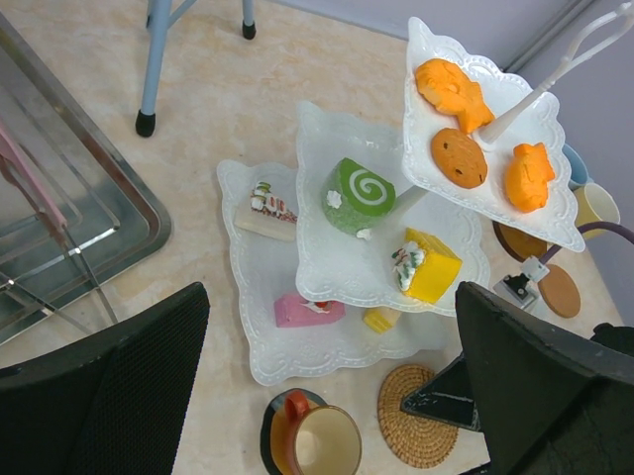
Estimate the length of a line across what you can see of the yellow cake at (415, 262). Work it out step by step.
Real size ~ 5.2 cm
Endpoints: (395, 252), (452, 282)
Size in the image = sqrt((452 - 395)**2 + (282 - 252)**2) = 64 px
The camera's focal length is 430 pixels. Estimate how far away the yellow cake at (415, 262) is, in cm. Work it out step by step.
Distance = focal length * real size / size in the image = 430 * 5.2 / 64 = 34.9 cm
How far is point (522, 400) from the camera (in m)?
0.099
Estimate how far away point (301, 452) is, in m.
0.345
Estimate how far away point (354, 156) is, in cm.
40.1
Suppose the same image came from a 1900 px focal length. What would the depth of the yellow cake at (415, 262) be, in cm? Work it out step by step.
Distance = focal length * real size / size in the image = 1900 * 5.2 / 64 = 154.4 cm
